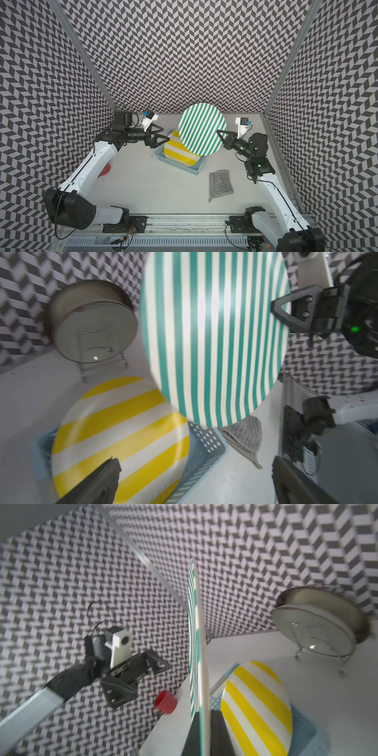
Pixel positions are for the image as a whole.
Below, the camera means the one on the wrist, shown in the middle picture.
<question>Quick one: lateral offset from the jaws to the metal lid located at 93,330?</question>
<answer>left by 207 millimeters</answer>
<question>How far must the end effector move forward until its tips are level with the metal lid located at 93,330?</question>
<answer>309 millimeters</answer>
<question>Determine the vertical component, in the gripper camera image, of the metal lid located at 93,330's offset from the gripper's pointing line.</question>
<answer>up by 6 millimeters</answer>
